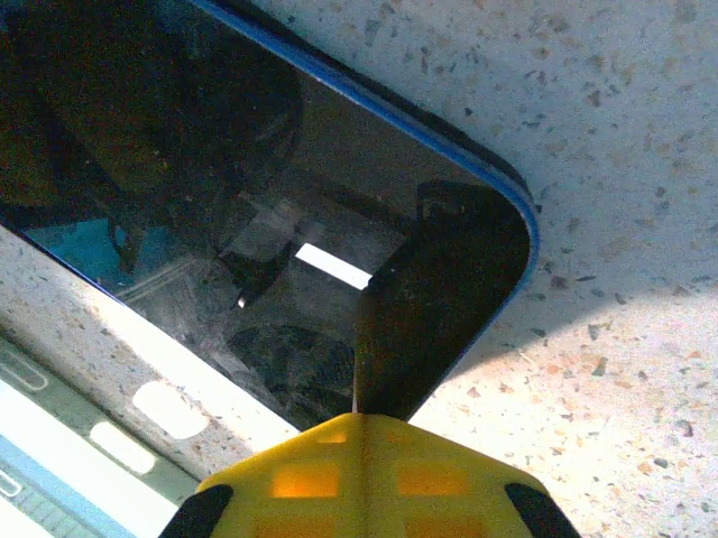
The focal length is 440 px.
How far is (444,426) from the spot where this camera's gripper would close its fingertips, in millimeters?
25

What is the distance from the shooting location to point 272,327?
10.0 cm

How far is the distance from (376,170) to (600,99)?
3.9 cm

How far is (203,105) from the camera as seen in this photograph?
83mm

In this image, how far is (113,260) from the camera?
0.344 feet

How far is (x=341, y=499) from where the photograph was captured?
0.060m

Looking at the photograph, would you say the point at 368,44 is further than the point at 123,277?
No

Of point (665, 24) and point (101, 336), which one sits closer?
point (665, 24)

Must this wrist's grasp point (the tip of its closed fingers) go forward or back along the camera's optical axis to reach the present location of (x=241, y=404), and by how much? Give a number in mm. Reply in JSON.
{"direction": "forward", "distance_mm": 33}

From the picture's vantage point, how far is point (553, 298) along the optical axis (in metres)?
0.088

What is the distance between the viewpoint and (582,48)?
0.071 meters

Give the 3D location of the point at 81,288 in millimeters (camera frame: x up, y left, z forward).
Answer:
(-4, 81, 126)

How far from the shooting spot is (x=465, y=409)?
105 millimetres

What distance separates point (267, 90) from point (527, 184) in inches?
1.99

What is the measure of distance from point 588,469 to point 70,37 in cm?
14.5

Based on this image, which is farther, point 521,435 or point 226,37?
point 521,435

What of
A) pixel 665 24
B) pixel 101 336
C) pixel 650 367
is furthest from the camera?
pixel 101 336

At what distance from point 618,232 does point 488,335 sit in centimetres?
3.3

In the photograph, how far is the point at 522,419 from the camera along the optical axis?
10.1 cm

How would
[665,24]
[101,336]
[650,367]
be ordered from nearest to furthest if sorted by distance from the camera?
[665,24] < [650,367] < [101,336]

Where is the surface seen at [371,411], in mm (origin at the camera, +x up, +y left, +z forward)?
(-31, -3, 98)

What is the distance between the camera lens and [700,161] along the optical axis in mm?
72

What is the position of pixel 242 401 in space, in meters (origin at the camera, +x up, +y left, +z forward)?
(-0.037, 0.034, 0.125)

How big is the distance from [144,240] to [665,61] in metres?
0.106

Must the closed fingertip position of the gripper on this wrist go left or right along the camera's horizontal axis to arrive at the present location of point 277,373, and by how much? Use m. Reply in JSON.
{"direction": "left", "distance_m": 0.021}

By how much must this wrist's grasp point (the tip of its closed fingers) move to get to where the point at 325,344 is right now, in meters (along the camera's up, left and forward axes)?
(0.019, 0.009, 0.004)
